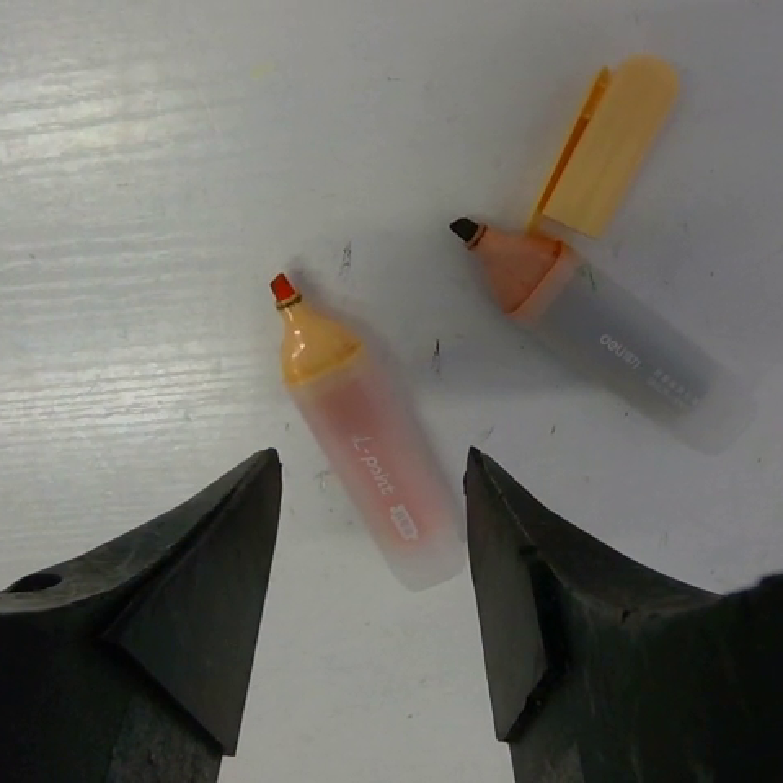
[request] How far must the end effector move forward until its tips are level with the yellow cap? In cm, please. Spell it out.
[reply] Six centimetres
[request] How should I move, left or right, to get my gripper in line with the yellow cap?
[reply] Right
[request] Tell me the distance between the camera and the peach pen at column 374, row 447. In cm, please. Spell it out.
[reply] Nineteen centimetres
